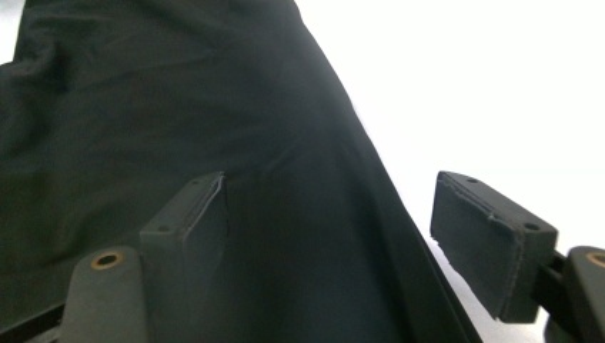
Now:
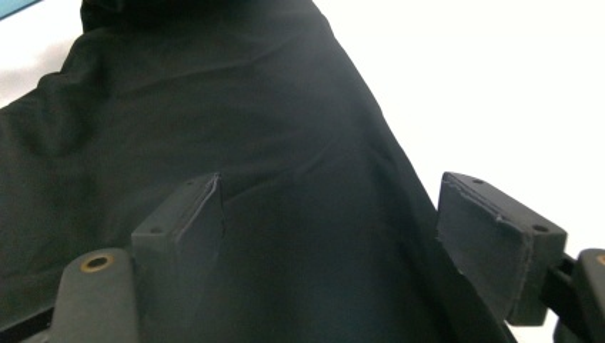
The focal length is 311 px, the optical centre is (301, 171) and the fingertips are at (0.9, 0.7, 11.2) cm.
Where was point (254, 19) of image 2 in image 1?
[220, 4]
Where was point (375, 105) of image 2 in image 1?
[346, 98]
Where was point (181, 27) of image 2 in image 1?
[145, 12]
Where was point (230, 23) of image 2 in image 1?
[196, 7]
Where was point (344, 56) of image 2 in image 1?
[315, 46]
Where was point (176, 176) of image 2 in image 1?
[139, 174]
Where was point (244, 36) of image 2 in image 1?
[212, 23]
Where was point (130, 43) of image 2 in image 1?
[87, 28]
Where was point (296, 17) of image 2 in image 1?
[265, 4]
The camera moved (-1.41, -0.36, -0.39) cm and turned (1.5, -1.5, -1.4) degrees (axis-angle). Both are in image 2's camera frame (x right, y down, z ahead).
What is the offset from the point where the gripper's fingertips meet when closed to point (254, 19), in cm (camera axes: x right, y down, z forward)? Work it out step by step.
Match in image 1: (220, 4)
Lens distortion: small
Without the rotation = (220, 4) rotated by (-1.5, 1.5, 1.4) degrees = (234, 14)
Parallax in x = 234 − 254 = -20 px
Pixels from centre = 234 − 301 = -67 px
Depth = (focal length × move right − pixels from centre × move ahead) / parallax = (311 × (-1.41) − (-67) × (-0.39)) / (-20) = (-438.51 − 26.13) / (-20) = -464.64 / (-20) = 23.2 cm
Right of the camera = (x − centre x) × depth / focal length = (254 − 301) × 23.2 / 311 = -3.5 cm
Down from the camera = (y − centre y) × depth / focal length = (19 − 171) × 23.2 / 311 = -11.3 cm
Offset = (right, down, depth) − fingertips = (-3.5, -11.3, 23.2) − (0.9, 0.7, 11.2) = (-4.4, -12.0, 12.0) cm
Between the fingers? no
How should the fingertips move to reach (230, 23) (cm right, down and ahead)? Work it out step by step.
Match in image 1: (196, 7)
Lens distortion: small
Without the rotation = (196, 7) rotated by (-1.5, 1.5, 1.4) degrees = (210, 16)
Parallax in x = 210 − 230 = -20 px
Pixels from centre = 210 − 301 = -91 px
Depth = (focal length × move right − pixels from centre × move ahead) / parallax = (311 × (-1.41) − (-91) × (-0.39)) / (-20) = (-438.51 − 35.49) / (-20) = -474 / (-20) = 23.7 cm
Right of the camera = (x − centre x) × depth / focal length = (230 − 301) × 23.7 / 311 = -5.4 cm
Down from the camera = (y − centre y) × depth / focal length = (23 − 171) × 23.7 / 311 = -11.3 cm
Offset = (right, down, depth) − fingertips = (-5.4, -11.3, 23.7) − (0.9, 0.7, 11.2) = (-6.3, -12.0, 12.5) cm
Between the fingers? no
